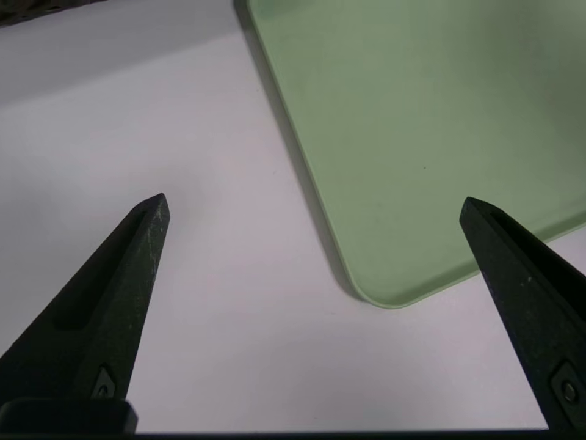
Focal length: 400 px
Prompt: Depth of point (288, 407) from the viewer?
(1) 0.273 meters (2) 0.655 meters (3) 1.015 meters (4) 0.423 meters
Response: 1

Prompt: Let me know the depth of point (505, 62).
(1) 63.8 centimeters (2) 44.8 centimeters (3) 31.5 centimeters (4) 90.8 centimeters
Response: 3

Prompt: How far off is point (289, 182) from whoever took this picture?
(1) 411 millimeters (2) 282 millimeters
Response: 2

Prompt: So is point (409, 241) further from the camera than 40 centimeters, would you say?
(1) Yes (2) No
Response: 2

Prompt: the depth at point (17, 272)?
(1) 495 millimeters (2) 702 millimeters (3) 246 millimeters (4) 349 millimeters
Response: 3

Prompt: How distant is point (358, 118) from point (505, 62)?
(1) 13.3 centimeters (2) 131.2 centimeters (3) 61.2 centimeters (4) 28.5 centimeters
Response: 1

